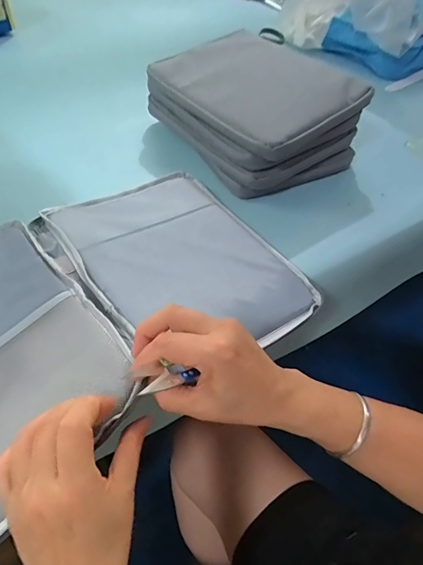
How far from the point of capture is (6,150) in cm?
60.4

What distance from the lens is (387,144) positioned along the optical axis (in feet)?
2.329

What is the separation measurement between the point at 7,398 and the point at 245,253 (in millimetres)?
285

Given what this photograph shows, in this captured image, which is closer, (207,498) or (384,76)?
(207,498)

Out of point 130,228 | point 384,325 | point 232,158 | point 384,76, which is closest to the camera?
point 130,228

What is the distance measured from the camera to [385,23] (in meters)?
0.697

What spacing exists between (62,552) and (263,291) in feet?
0.953

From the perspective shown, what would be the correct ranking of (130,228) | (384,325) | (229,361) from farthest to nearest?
(384,325)
(130,228)
(229,361)

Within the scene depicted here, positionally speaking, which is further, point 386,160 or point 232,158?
point 386,160

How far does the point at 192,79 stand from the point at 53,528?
1.796ft

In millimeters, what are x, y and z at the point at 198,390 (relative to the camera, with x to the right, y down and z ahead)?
(-10, 81, 297)

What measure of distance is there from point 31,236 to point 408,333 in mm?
1068

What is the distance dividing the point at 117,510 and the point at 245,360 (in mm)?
129

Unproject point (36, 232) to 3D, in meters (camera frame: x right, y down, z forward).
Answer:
(-0.197, -0.057, 0.444)

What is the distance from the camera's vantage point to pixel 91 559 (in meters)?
0.238

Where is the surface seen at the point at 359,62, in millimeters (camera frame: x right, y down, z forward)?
(300, -444, 798)

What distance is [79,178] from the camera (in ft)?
1.927

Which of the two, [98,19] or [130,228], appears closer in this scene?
[130,228]

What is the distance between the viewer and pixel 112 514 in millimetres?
247

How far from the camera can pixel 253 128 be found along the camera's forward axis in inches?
19.55

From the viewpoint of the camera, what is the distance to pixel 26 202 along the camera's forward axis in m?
0.543

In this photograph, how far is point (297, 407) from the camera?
0.310 meters

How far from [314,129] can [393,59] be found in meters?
0.384
